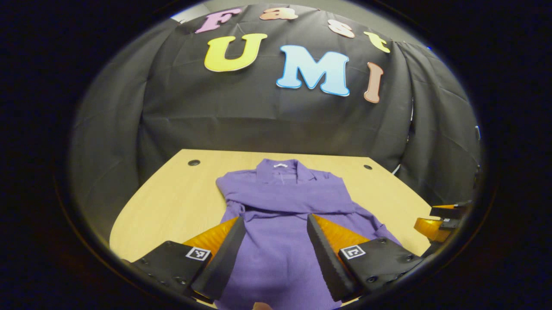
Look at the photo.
Question: Which of the spot at 342,158 and the spot at 385,205 is at the front, depth-wise?
Answer: the spot at 385,205

Question: how far is the spot at 220,188 from the spot at 342,158 in real life
A rough figure will do. Spell it out.
Answer: sixty-eight centimetres

Question: I'd like the distance from the camera to the spot at 222,170. A rough figure will do. Spell it out.
Answer: fifty-two centimetres

Question: How much distance separates the camera from the spot at 165,153? A rough figure will do. Spell it out.
Answer: seventy-five centimetres

